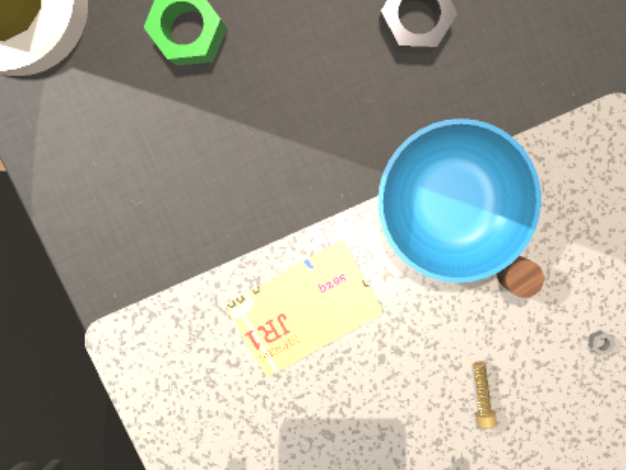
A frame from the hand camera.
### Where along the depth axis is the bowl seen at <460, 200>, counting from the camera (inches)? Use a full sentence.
The camera is separated from the bowl seen at <460, 200> by 13.4 inches.

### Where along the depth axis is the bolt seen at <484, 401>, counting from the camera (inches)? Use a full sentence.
The camera is separated from the bolt seen at <484, 401> by 13.7 inches.

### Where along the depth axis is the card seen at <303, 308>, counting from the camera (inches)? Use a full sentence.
The camera is separated from the card seen at <303, 308> by 14.0 inches.

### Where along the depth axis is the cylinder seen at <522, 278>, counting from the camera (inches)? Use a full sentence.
The camera is separated from the cylinder seen at <522, 278> by 12.9 inches.

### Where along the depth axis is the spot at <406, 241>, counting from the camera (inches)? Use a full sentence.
The camera is separated from the spot at <406, 241> by 13.2 inches.

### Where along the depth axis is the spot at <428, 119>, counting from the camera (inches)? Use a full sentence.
The camera is separated from the spot at <428, 119> by 13.4 inches.

